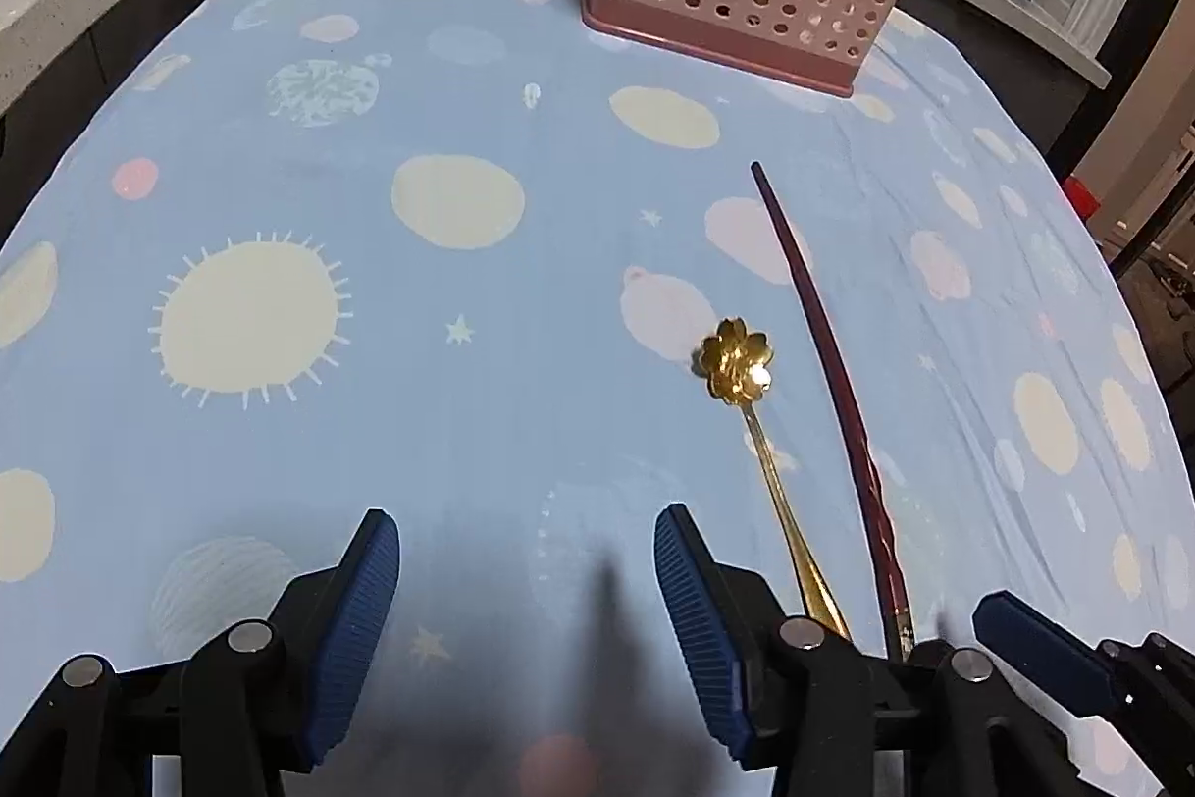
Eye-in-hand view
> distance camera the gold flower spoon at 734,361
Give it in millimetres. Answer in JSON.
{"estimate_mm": 182}
